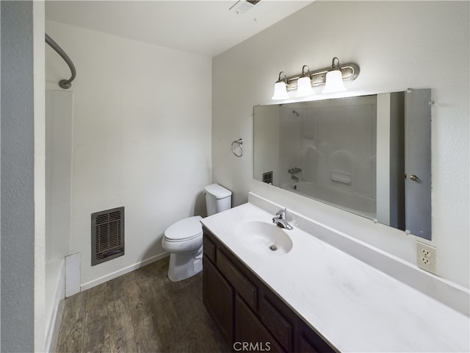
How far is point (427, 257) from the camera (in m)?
0.957
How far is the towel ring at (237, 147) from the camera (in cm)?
210.8
